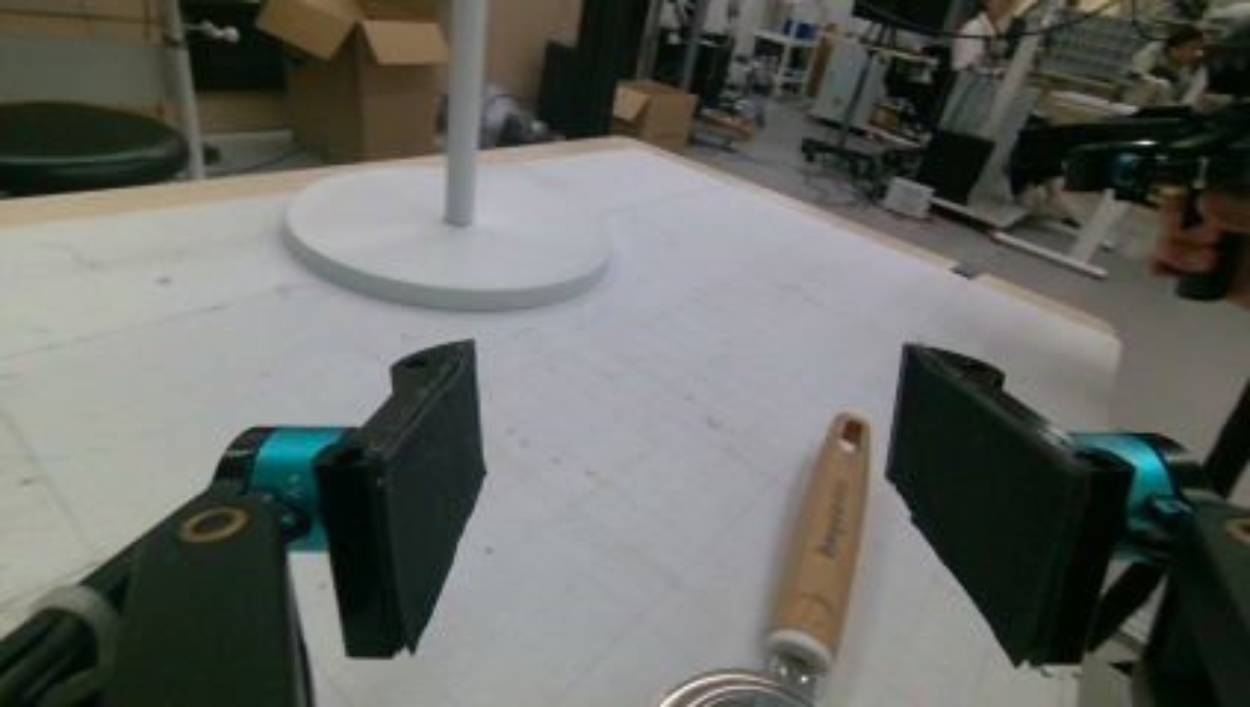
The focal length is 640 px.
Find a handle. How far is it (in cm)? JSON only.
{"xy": [815, 596], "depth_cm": 20.4}
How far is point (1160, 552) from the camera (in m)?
0.07
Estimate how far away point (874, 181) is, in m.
3.35
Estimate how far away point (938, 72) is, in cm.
350.6
